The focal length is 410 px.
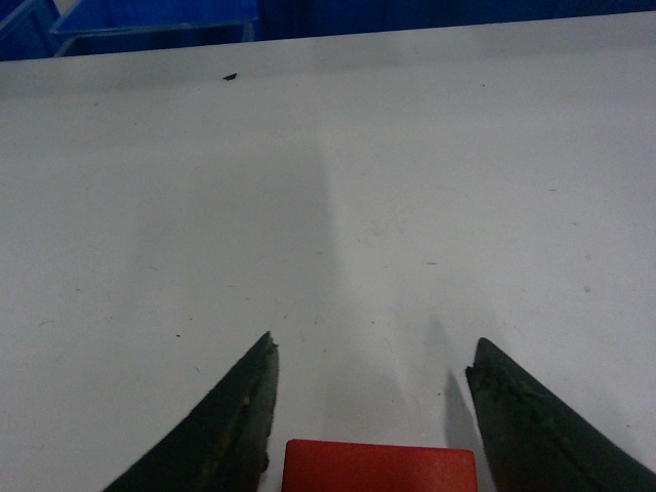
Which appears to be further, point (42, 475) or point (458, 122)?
point (458, 122)

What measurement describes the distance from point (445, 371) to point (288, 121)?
0.406ft

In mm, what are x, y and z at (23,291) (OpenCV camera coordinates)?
(-105, 11, 137)

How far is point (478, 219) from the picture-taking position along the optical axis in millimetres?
149

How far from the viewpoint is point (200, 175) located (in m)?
0.16

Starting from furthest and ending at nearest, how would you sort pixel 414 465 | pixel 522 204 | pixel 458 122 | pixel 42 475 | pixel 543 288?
pixel 458 122, pixel 522 204, pixel 543 288, pixel 42 475, pixel 414 465

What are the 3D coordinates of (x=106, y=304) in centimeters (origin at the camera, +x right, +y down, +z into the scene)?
(-7.5, 1.5, 13.3)

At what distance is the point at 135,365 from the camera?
122mm

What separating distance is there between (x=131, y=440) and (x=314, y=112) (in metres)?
0.14

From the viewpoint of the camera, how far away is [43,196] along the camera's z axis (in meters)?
0.16

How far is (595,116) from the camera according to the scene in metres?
0.18

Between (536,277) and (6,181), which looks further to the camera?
(6,181)

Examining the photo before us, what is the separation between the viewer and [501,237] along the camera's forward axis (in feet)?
0.47

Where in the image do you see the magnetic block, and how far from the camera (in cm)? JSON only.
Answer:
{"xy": [378, 466], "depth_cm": 8.0}

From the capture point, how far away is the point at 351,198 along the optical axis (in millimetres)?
156

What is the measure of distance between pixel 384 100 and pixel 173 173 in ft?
0.32

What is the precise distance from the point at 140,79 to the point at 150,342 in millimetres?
142

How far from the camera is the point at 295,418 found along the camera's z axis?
0.366 ft

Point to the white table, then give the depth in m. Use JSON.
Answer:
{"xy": [329, 206], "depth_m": 0.154}
